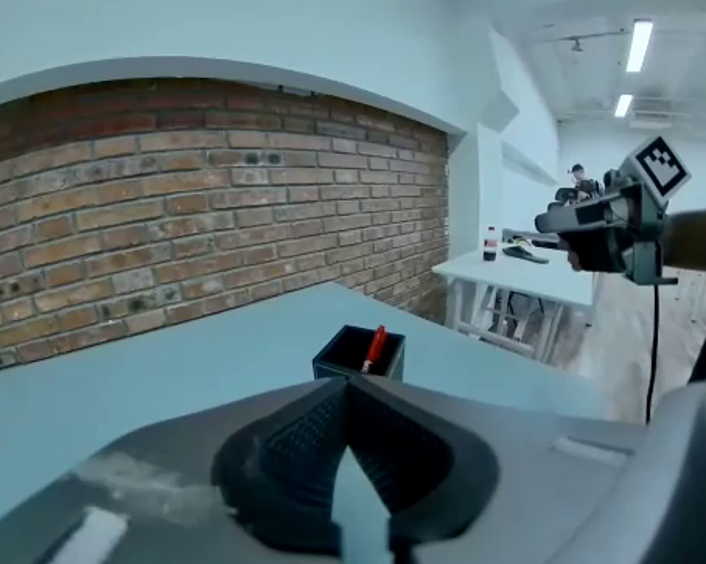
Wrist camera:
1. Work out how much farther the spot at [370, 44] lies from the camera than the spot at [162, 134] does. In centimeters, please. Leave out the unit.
15.5
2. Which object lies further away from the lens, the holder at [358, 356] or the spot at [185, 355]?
spot at [185, 355]
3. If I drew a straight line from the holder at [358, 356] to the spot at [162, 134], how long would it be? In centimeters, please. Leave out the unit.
67.1
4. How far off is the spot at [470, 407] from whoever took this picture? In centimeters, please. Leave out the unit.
7.9
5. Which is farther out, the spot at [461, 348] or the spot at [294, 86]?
spot at [294, 86]
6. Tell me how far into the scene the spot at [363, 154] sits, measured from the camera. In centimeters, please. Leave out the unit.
81.9
